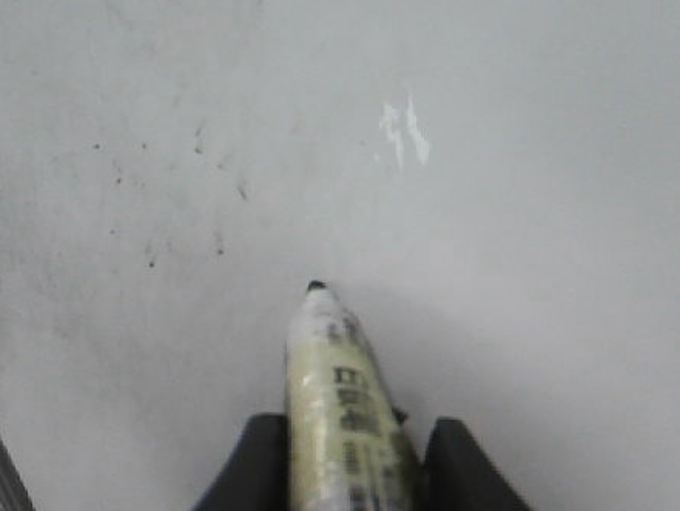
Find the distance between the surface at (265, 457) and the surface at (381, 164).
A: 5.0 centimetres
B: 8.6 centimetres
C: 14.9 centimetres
B
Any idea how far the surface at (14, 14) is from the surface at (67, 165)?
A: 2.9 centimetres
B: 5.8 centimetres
B
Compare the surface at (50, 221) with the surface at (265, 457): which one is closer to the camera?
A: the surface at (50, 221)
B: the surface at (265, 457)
B
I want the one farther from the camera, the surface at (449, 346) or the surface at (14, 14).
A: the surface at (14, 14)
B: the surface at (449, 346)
A
